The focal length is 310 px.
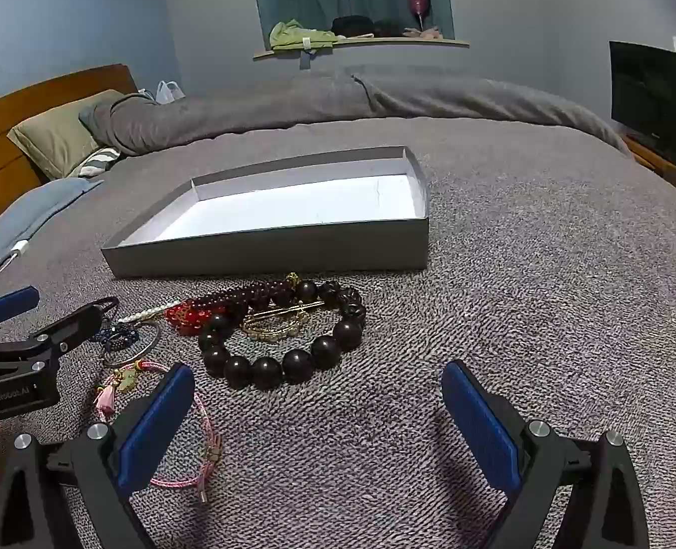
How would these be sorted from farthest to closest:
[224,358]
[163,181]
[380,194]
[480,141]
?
[163,181] > [480,141] > [380,194] > [224,358]

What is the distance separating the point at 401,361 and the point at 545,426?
0.080 metres

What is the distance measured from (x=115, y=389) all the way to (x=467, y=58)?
2571 millimetres

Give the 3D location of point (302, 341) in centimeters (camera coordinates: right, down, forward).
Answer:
(-1.8, 3.5, 15.9)

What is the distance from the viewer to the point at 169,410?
0.269 feet

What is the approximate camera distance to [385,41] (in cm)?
176.4

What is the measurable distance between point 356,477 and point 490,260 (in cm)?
15.8

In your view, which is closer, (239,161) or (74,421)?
(74,421)

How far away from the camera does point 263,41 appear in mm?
1779

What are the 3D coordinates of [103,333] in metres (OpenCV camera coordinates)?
(-0.167, 0.042, 0.172)

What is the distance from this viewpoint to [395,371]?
136mm

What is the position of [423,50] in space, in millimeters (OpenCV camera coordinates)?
(662, -1635, 1770)

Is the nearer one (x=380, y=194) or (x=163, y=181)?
(x=380, y=194)

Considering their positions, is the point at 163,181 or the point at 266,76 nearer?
the point at 163,181

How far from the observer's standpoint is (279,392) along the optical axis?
0.439ft

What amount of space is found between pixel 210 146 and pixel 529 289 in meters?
0.787

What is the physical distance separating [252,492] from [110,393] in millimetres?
100

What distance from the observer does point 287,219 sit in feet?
0.960

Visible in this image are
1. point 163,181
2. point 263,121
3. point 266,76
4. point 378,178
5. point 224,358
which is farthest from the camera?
point 266,76

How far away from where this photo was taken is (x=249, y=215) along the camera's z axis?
0.320 metres

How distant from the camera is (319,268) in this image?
20.7 centimetres

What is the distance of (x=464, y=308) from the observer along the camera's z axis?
6.28 inches

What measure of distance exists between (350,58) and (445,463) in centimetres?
242.3
